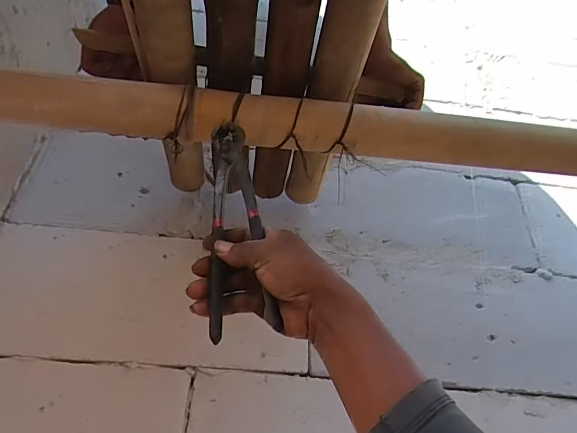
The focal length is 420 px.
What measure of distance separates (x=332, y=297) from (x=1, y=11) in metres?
0.618

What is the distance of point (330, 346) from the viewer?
31.7 centimetres

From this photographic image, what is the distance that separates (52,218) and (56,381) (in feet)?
0.862

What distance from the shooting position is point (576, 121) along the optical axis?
1008 millimetres

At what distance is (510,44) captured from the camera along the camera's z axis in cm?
116.7

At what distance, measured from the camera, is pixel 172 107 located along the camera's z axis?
1.509ft

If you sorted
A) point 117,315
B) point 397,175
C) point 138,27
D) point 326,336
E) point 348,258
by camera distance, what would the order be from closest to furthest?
point 326,336, point 138,27, point 117,315, point 348,258, point 397,175

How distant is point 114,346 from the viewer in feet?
1.922

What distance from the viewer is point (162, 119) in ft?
1.524

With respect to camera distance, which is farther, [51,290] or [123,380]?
[51,290]

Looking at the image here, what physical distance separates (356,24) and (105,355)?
52.7 cm

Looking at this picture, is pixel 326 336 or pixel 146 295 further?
pixel 146 295

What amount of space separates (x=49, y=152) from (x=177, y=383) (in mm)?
469

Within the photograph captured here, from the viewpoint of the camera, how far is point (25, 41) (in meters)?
0.657

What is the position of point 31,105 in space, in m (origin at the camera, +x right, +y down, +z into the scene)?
(-0.273, -0.118, 0.446)

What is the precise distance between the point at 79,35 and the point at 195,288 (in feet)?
1.164

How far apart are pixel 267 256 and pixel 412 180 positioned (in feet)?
1.744

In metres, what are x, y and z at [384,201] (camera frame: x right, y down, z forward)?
(0.177, -0.028, 0.775)

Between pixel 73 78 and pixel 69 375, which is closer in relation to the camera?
pixel 73 78

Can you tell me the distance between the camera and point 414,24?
1.148 metres

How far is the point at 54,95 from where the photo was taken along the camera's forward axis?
44.8 cm

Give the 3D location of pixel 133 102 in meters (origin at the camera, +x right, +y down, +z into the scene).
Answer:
(-0.170, -0.125, 0.460)

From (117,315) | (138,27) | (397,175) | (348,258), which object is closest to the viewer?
(138,27)
